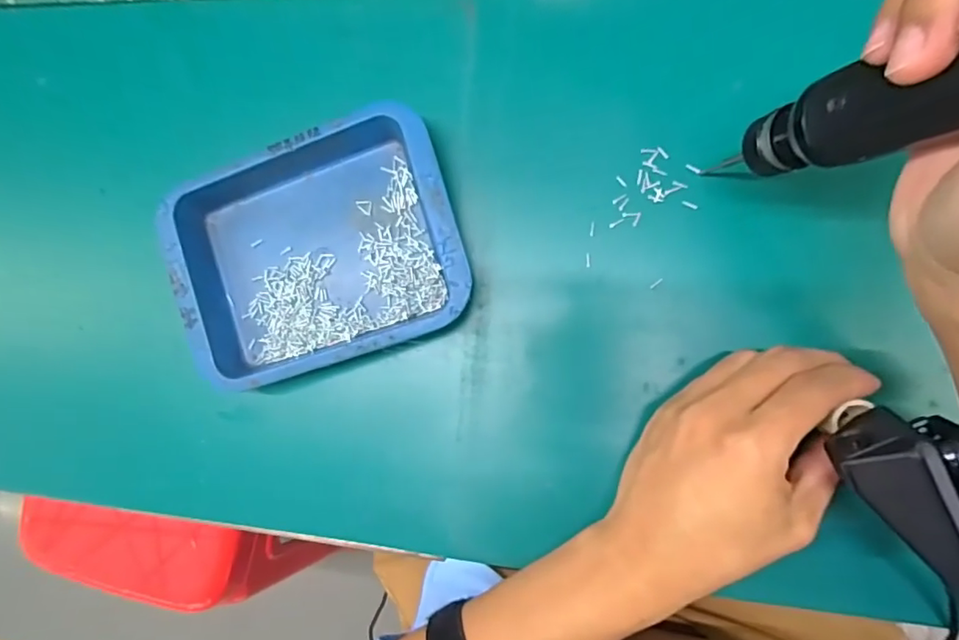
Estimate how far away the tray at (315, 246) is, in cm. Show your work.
Edge pixels: (173, 291), (450, 202)
Real span ≈ 15.9 cm
Span in pixels = √((450 - 173)² + (291 - 202)²) = 291 px
Focal length ≈ 560 px
Distance = focal length · real span / span in pixels = 560 · 15.9 / 291 = 30.6 cm
